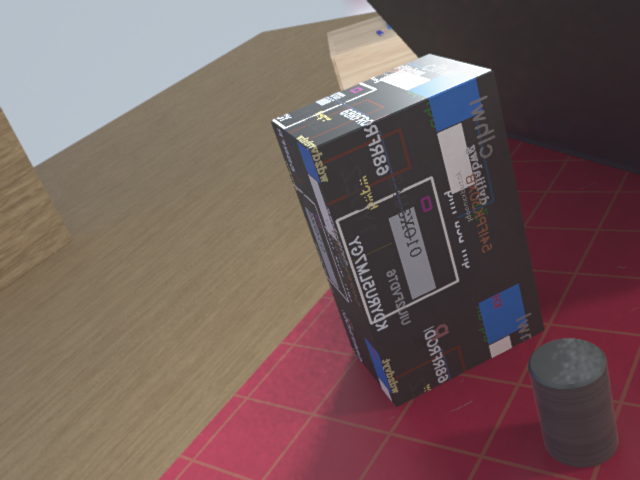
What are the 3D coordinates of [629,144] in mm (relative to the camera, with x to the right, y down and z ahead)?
(225, -69, 510)

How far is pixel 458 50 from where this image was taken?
572mm

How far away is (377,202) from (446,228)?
0.04m

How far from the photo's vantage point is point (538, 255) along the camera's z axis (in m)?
0.49

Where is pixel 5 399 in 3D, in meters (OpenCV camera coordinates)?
(-0.982, 0.498, 2.196)

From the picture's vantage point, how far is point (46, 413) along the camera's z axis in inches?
81.03

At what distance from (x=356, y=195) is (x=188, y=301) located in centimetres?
210.0

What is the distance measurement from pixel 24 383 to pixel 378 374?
211.1 centimetres

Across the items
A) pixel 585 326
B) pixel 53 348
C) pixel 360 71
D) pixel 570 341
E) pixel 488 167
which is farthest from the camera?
pixel 53 348

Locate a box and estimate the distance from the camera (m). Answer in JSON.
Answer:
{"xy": [416, 220], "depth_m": 0.363}

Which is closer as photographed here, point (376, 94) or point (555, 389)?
point (555, 389)

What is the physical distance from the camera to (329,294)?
0.53 m

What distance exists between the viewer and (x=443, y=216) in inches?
14.47

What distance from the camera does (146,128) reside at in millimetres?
4558

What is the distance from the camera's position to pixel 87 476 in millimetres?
1759

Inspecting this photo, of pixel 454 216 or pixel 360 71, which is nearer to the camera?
pixel 454 216

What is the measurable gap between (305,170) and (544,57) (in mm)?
221

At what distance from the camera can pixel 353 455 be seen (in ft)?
1.25
